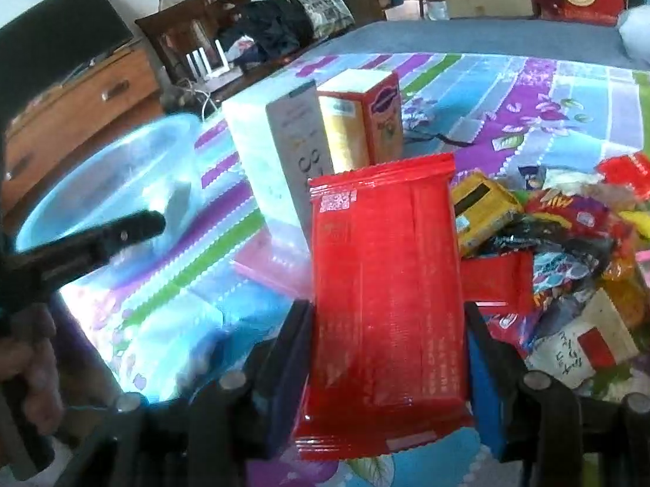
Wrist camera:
(1) Could you check which is nearer to the camera, the red snack packet at column 385, row 304 or the bed at column 562, row 99?
Solution: The red snack packet
(2) Does the red snack packet at column 385, row 304 fit in 1in of space side to side? Reply YES or NO.
Solution: NO
